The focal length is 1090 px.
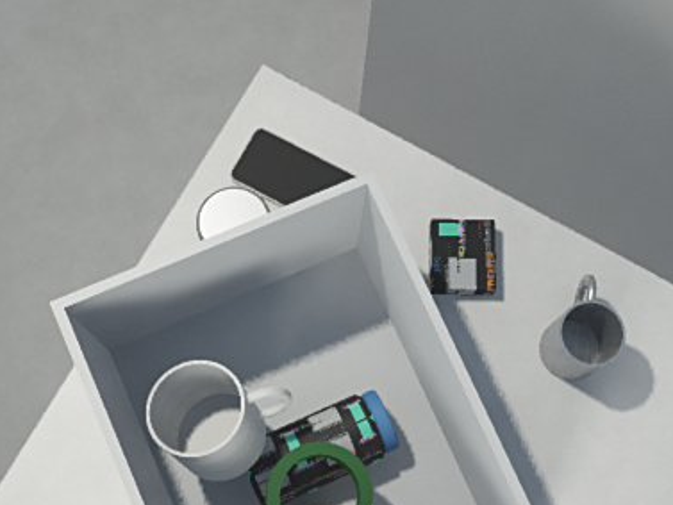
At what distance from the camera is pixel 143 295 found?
1007 mm

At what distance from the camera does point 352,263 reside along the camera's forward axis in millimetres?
1179

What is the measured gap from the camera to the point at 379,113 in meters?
2.074

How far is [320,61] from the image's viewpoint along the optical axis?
87.29 inches

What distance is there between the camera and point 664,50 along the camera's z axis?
1.386 m

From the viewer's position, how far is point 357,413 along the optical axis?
1069 millimetres

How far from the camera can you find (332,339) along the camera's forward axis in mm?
1156

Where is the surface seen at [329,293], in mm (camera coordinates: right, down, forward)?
(-7, 44, 1169)

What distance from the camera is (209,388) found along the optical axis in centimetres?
106.3
